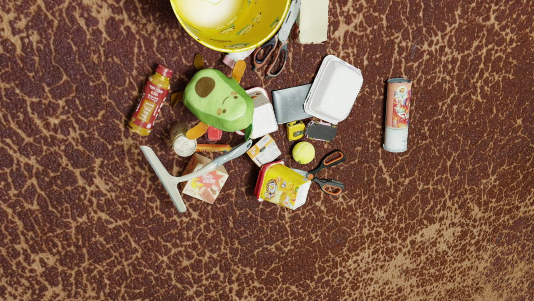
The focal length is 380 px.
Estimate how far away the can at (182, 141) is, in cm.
95.9
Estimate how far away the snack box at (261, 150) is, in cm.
103.6
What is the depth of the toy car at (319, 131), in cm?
110.8
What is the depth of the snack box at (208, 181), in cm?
103.5
